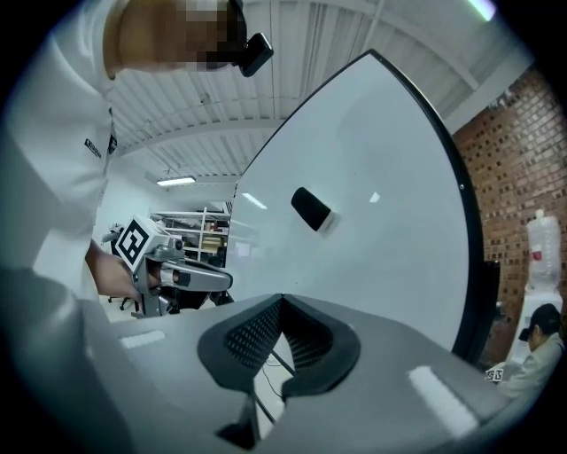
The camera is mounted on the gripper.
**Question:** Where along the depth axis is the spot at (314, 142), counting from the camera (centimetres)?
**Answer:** Roughly 34.9 cm.

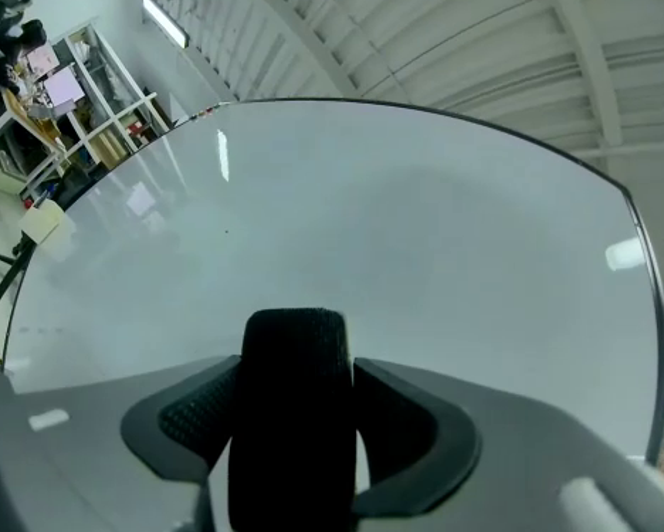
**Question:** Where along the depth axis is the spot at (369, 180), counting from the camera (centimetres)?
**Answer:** Roughly 22.2 cm.

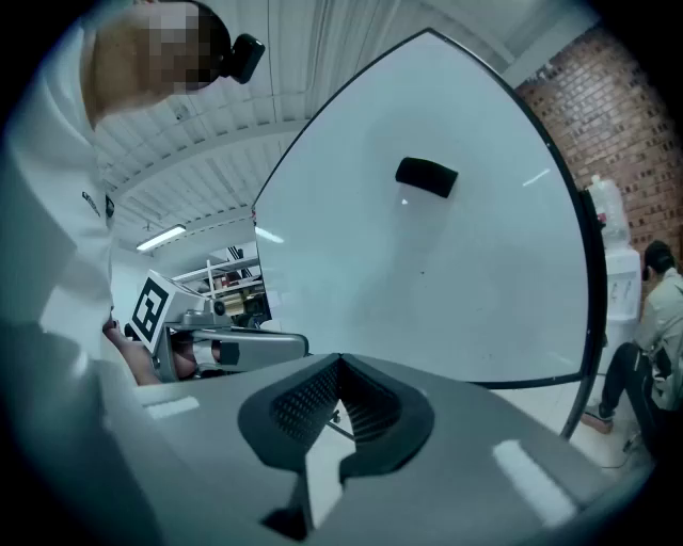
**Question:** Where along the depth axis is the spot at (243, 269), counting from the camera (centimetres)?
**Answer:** Roughly 330.3 cm.

